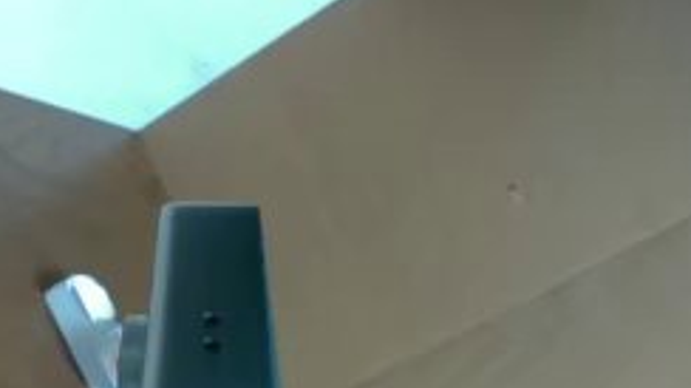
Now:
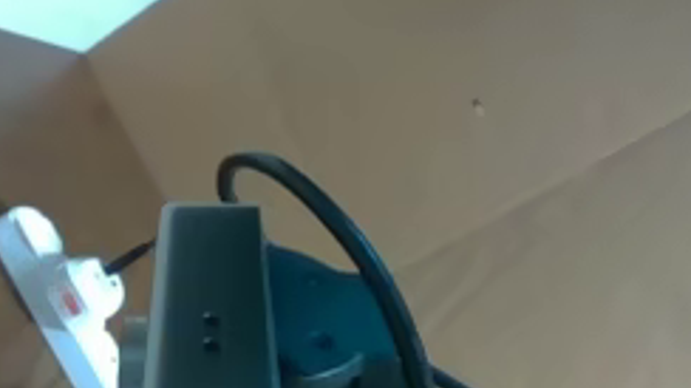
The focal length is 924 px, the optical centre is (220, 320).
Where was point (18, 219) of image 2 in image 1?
[75, 286]
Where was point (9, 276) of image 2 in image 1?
[65, 339]
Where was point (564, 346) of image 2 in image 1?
out of view
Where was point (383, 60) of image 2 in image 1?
[423, 146]
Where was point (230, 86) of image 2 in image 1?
[276, 166]
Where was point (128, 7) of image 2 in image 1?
[181, 90]
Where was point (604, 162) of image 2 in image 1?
[637, 248]
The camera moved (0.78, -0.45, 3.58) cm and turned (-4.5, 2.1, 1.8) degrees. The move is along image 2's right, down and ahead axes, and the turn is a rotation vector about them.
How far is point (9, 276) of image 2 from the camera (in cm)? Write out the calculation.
In image 1: (65, 339)
Lens distortion: small
Without the rotation = (65, 339) rotated by (4.5, -2.1, -1.8) degrees = (29, 272)
Disparity in x = 29 - 9 = 20 px
Pixels from centre = 29 - 220 = -191 px
Depth = (focal length · move right - pixels from centre · move ahead) / disparity = (924 · 0.78 - (-191) · 3.58) / 20 = (720.72 - (-683.78)) / 20 = 1404.5 / 20 = 70.2 cm
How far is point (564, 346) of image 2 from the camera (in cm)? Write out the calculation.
In image 1: out of view, so can't triangulate
Depth by eye ≈ 101.5 cm
